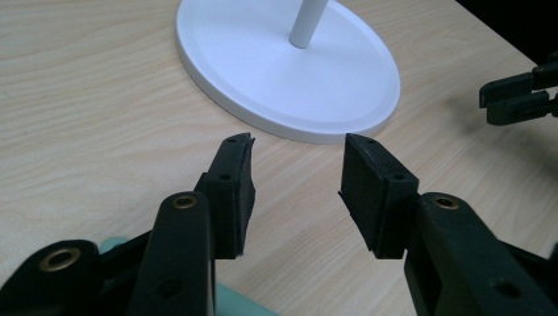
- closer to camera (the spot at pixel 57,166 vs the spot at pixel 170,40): spot at pixel 57,166
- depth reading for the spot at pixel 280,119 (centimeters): 20.1
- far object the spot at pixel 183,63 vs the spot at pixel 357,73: spot at pixel 357,73
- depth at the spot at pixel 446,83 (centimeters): 32.4
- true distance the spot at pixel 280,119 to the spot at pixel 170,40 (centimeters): 11.5
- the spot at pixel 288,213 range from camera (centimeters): 17.6
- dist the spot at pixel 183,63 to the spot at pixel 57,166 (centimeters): 11.0
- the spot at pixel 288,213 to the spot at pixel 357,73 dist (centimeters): 15.5
